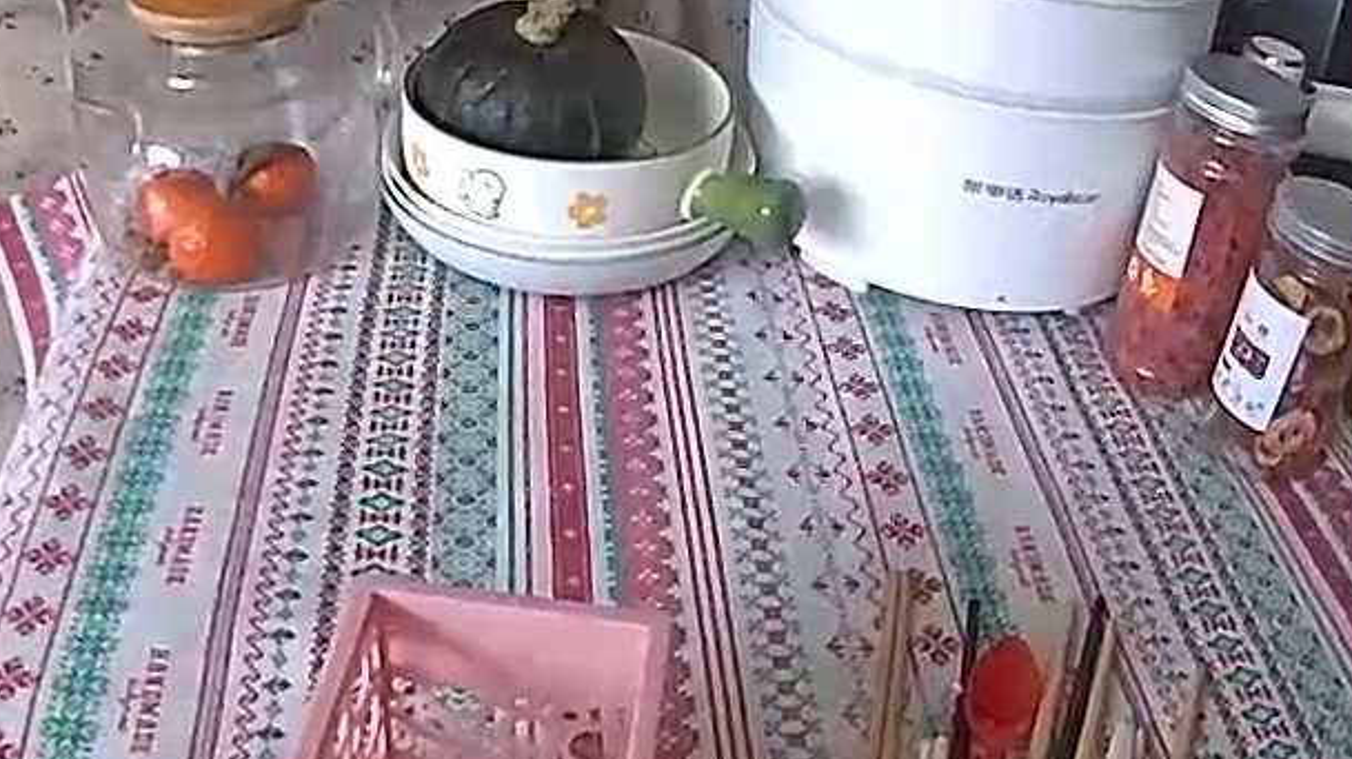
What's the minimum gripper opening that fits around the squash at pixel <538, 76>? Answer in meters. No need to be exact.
0.10 m
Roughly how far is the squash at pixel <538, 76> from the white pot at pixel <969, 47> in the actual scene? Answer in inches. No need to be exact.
7 in
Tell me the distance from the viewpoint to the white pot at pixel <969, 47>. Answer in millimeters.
516 mm
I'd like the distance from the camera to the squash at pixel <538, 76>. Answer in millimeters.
568 mm
